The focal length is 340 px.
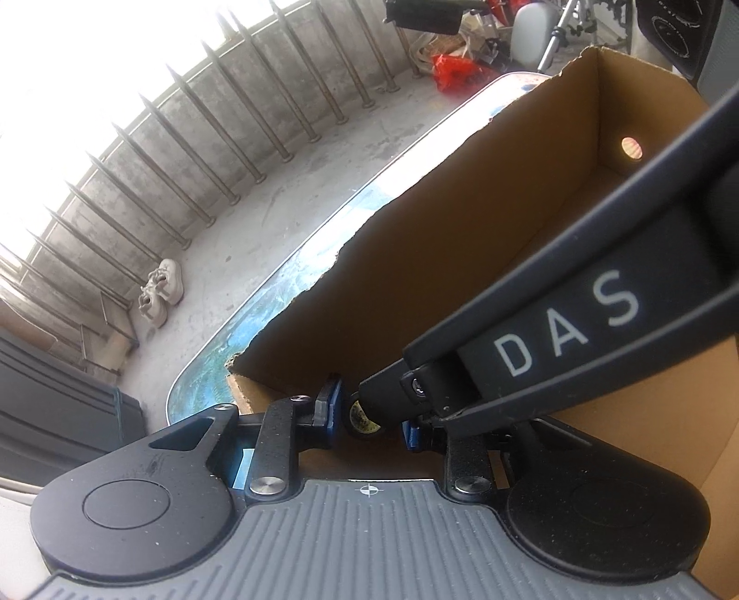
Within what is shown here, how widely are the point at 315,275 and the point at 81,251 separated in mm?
1441

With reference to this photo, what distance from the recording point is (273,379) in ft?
0.48

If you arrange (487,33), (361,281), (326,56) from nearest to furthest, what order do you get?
1. (361,281)
2. (487,33)
3. (326,56)

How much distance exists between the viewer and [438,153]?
0.31 metres

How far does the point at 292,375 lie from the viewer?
15.2 centimetres

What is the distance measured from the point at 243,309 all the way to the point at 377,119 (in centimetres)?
119.6

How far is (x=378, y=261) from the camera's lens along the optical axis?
14.5 centimetres

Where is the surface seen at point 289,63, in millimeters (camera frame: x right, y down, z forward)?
(-330, -950, 1083)

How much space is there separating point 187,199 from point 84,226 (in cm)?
48.4

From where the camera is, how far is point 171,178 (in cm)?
115.4

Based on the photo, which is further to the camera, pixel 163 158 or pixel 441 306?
pixel 163 158

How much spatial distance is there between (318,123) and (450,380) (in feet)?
4.95

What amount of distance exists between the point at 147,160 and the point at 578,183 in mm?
1404

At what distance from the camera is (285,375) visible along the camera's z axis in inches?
5.91

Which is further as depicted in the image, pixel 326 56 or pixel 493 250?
pixel 326 56

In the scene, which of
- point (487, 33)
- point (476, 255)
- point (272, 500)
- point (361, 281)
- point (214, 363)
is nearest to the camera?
point (272, 500)

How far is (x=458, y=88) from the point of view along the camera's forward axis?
107.3 centimetres

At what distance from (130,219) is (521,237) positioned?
4.895 feet

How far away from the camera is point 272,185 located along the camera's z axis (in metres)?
1.29

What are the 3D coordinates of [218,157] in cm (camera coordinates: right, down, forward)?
(-63.0, -60.3, 121.0)

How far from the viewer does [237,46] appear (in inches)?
36.75

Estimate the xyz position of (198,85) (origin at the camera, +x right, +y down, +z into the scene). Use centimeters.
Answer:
(-65.1, -82.0, 96.6)

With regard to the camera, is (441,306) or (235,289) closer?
(441,306)
